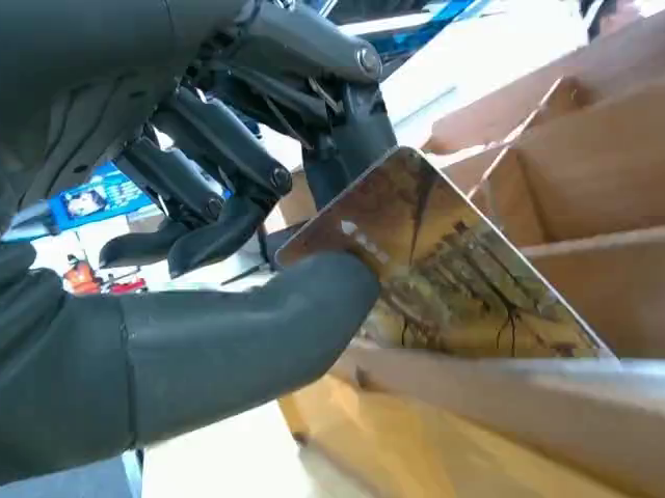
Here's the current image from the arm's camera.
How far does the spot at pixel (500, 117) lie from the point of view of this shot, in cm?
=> 25.2 centimetres
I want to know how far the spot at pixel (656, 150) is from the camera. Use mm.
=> 147 millimetres
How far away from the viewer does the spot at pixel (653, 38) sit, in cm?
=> 17.5 centimetres
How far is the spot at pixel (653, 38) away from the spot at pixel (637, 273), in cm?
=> 13.6 centimetres
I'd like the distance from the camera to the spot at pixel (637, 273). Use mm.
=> 96 millimetres
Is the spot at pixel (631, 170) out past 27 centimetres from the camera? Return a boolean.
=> false
